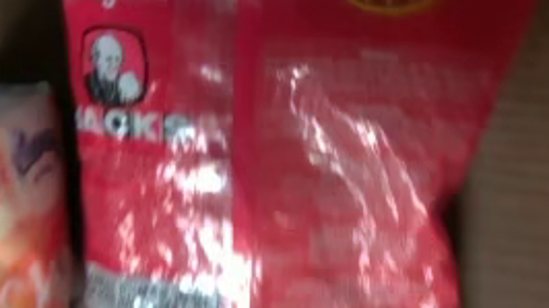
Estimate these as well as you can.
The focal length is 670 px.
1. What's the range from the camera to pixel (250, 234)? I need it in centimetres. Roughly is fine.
14
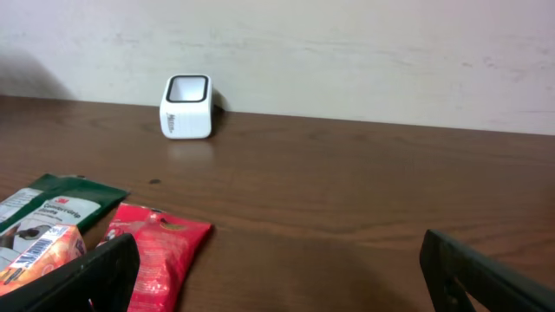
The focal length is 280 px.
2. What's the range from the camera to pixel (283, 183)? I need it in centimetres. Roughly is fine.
40
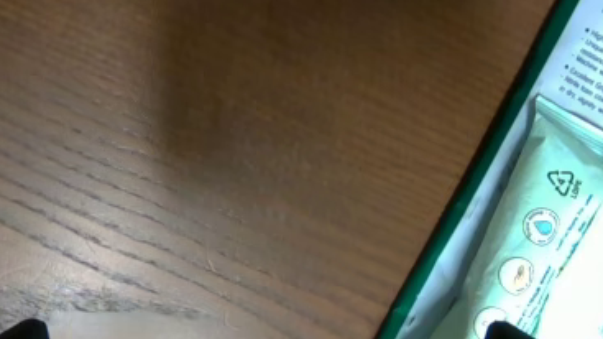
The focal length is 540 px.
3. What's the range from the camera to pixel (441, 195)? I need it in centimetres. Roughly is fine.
21
